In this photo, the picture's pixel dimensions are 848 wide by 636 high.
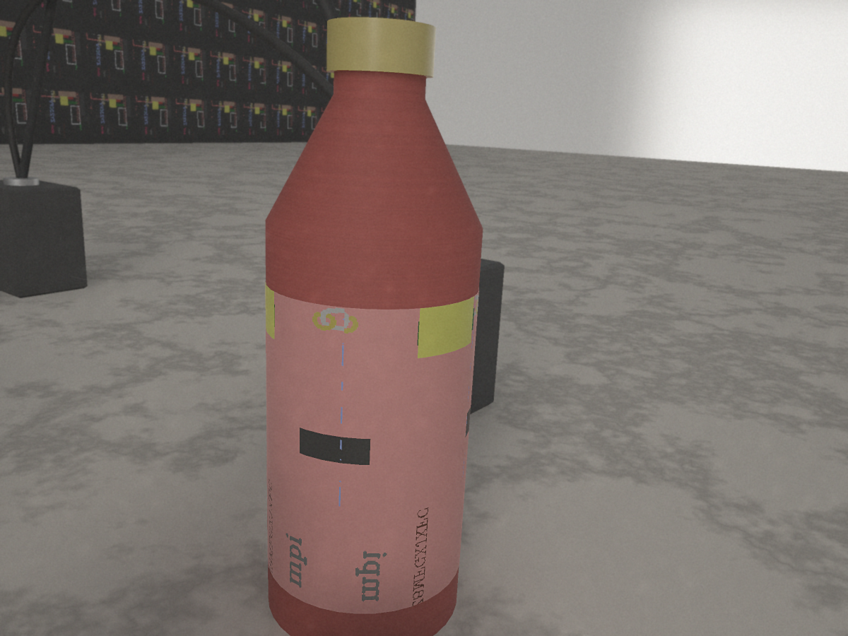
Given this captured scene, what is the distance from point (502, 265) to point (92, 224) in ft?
2.46

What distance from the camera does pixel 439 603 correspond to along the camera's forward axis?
228 mm

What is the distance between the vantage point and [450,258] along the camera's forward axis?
7.68 inches

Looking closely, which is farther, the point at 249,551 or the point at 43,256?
the point at 43,256

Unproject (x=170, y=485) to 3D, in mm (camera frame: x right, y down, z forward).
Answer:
(-108, 72, 311)

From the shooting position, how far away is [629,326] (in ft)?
1.97

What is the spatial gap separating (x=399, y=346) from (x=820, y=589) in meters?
0.19

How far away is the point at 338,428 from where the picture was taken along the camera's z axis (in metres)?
0.20

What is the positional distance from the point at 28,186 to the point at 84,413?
1.004ft

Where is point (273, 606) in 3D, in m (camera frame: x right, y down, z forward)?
(-0.048, 0.092, 0.232)

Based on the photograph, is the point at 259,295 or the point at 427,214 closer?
the point at 427,214

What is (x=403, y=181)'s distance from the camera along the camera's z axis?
0.19 meters

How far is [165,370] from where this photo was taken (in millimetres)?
445

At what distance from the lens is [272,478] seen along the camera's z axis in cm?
22.0

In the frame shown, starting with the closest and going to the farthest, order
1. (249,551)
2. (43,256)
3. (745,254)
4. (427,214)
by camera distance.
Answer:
1. (427,214)
2. (249,551)
3. (43,256)
4. (745,254)

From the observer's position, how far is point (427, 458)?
0.21 m

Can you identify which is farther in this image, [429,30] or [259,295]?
[259,295]

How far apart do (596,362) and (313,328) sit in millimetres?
343

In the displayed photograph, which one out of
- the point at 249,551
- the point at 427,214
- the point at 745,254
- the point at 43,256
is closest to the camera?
the point at 427,214

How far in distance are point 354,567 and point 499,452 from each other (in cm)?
15.9

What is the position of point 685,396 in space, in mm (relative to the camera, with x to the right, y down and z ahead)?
(161, 48, 448)

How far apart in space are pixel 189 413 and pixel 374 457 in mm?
214

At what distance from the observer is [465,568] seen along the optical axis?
0.26 m
